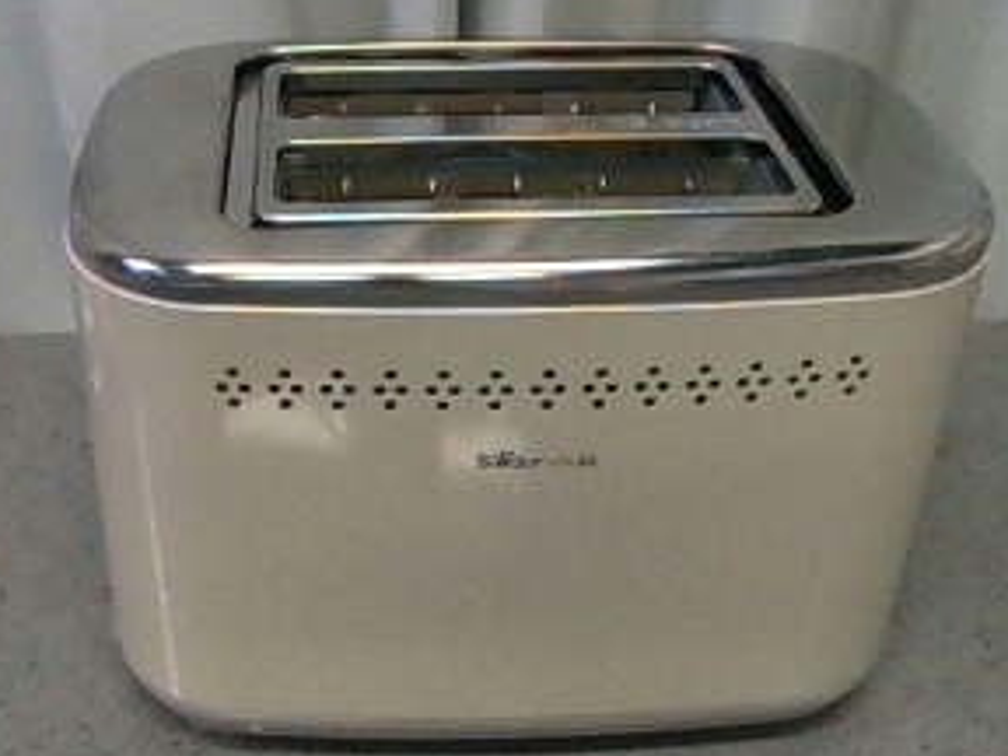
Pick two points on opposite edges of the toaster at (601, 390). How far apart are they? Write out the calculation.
Real size ≈ 23.0 cm
Edges: (89, 390), (946, 390)
Size in pixels = 946 - 89 = 857 px
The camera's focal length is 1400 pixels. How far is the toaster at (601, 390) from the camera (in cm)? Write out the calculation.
Distance = focal length * real size / size in pixels = 1400 * 23.0 / 857 = 37.6 cm
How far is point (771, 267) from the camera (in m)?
0.343
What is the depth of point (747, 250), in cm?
34.2
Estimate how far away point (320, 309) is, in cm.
34.2
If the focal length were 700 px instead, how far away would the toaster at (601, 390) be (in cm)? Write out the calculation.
Distance = focal length * real size / size in pixels = 700 * 23.0 / 857 = 18.8 cm
